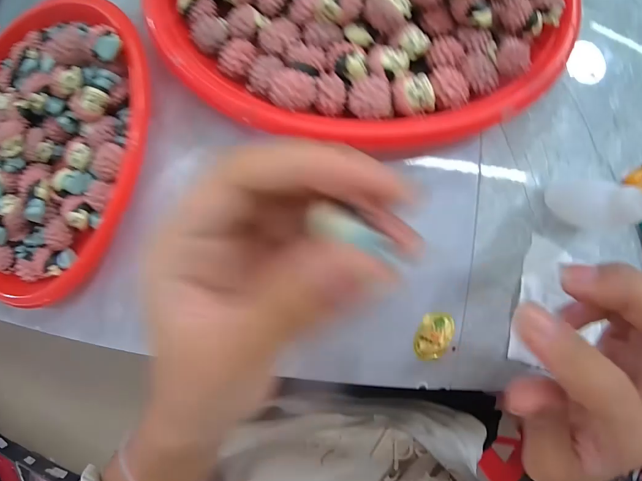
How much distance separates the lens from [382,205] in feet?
0.352

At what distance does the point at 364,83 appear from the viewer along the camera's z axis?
0.505 feet

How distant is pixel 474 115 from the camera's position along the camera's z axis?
148 millimetres

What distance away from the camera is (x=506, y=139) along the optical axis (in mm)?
174

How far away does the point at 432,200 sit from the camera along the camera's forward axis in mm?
178

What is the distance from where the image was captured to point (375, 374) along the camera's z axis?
0.188 metres

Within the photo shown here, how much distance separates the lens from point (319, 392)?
327mm

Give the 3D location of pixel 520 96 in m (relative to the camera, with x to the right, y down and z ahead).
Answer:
(0.089, -0.067, 0.144)

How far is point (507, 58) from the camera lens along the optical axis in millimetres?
143

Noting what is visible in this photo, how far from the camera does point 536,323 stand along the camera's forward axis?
9.1 centimetres
